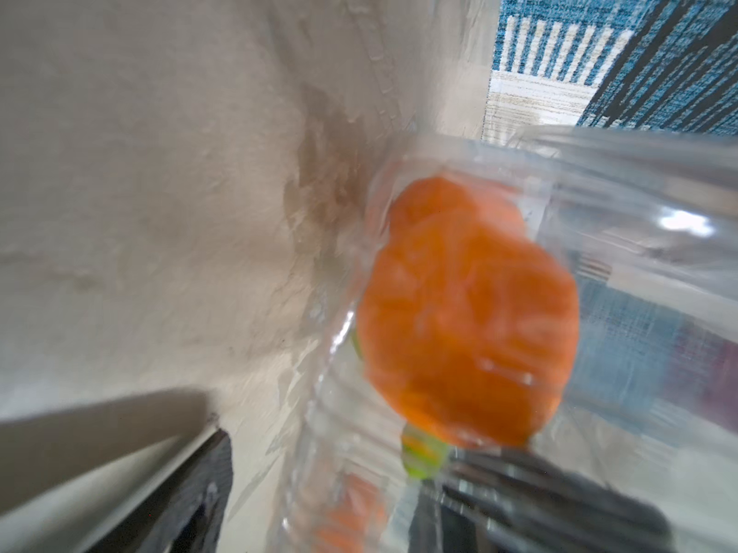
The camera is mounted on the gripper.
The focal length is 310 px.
**Question:** Which is the far one, point (177, 386) or the bare counter near (108, 191)?
**Answer:** Point (177, 386).

**Question:** Tell me how far into the scene point (539, 69) sits, measured from the camera.
**Answer:** 32.7cm.

**Question:** Ranking point (203, 252) and point (685, 39) by distance from the camera, which comes out farther?
**Answer:** Point (685, 39).

